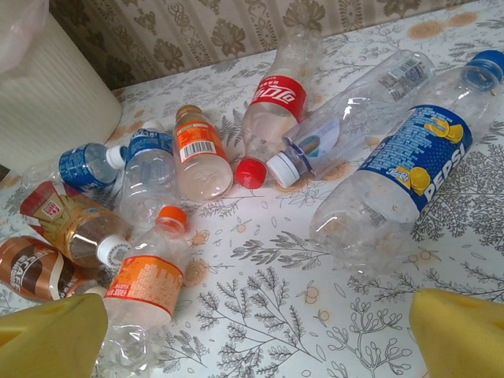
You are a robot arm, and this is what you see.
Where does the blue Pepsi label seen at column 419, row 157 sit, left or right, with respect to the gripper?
right
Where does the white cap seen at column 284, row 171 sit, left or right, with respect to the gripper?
right
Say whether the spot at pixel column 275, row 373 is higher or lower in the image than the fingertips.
lower
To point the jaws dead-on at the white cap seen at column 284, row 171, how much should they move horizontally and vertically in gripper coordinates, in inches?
right 1.1 inches / down 1.4 inches
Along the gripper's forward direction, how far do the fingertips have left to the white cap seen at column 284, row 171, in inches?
7.8 inches
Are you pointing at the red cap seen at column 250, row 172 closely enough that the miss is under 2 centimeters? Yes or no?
no
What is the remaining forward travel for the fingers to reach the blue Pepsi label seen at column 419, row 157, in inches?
5.4 inches
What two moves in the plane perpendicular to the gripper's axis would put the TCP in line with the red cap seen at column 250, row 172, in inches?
left 0.1 inches / down 1.6 inches
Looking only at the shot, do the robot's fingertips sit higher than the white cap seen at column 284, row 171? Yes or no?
no
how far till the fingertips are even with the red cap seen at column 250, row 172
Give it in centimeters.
20.6 centimeters
